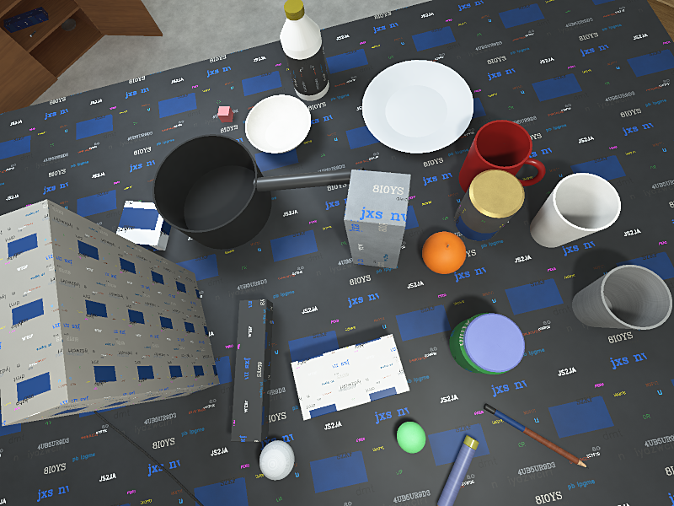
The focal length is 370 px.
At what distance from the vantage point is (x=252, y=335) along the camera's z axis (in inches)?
22.22

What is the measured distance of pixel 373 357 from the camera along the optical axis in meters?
0.524

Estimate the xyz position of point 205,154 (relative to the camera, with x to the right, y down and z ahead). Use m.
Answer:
(-0.229, -0.172, 0.652)

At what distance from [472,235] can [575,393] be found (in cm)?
26.7

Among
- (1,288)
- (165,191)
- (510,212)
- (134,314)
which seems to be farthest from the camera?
(165,191)

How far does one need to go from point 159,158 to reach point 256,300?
1.188 feet

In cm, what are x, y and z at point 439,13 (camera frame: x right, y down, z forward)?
(20.6, -48.1, 75.1)

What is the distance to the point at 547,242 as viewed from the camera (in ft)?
1.895

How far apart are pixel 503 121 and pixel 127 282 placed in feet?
1.811

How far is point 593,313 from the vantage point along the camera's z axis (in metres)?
0.506

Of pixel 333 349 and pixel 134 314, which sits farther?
pixel 333 349

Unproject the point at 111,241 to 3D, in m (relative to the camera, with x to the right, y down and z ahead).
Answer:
(-0.262, -0.013, 0.434)

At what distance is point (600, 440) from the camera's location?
51.5 centimetres

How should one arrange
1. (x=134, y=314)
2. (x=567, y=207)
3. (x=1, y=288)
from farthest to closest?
(x=567, y=207) → (x=134, y=314) → (x=1, y=288)

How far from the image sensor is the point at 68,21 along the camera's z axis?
1966 millimetres

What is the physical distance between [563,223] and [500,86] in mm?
328

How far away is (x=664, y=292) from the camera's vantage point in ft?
1.548

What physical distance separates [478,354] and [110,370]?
410 millimetres

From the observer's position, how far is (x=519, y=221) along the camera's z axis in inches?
24.16

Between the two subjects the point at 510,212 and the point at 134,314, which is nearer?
the point at 134,314

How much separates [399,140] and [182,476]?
643 millimetres

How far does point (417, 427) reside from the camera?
51.3cm
